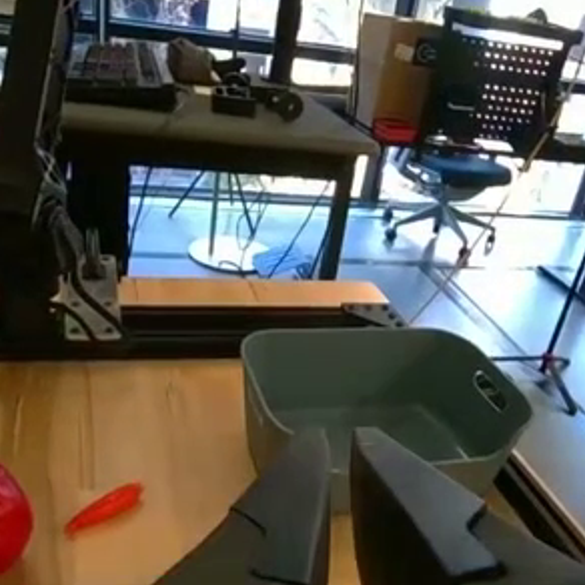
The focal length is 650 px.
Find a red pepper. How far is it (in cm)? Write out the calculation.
Position in the image: (119, 501)
Opposite edges: (64, 528), (141, 489)
Apparent span = √((141 - 64)² + (528 - 489)²) = 86 px
Physical span ≈ 5.4 cm
Distance from the camera = focal length × physical span / apparent span = 650 × 5.4 / 86 = 40.8 cm
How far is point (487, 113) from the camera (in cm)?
224.2
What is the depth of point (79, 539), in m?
0.409
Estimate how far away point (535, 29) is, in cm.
211.9
